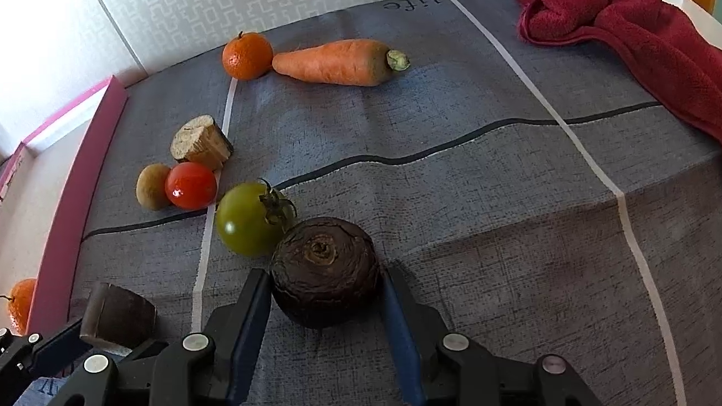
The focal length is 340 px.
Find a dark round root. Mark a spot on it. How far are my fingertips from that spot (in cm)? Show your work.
Where the fingertips would meet: pixel (327, 280), depth: about 12.9 cm
Dark round root: pixel (325, 271), depth: about 11.2 cm
Ahead = object depth - fingertip depth = 11.2 - 12.9 = -1.7 cm
Right of the fingertips: about -0.1 cm
Down from the fingertips: about -0.8 cm
Distance = sqrt(ahead^2 + right^2 + down^2) = sqrt((-1.7)^2 + (-0.1)^2 + (-0.8)^2) = 1.9 cm
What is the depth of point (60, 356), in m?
0.111
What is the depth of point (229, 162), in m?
0.197
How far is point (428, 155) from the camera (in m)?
0.157
